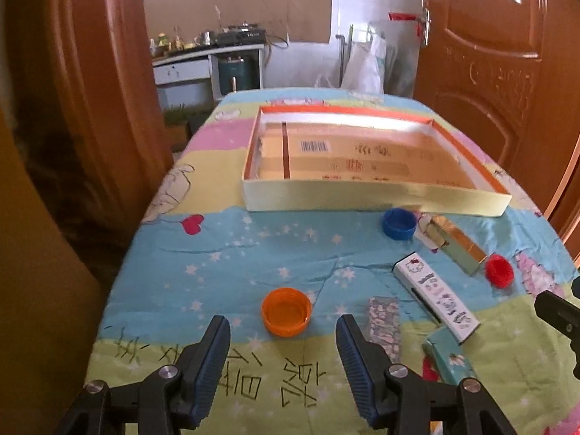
### To touch the blue cap at (400, 222) and then the orange cap at (285, 308), should the gripper travel to the left or right?
A. left B. right
A

### Reading the objects left to right like words in a sentence, does the orange cap at (285, 308) come before or after the blue cap at (400, 222)?
A. after B. before
B

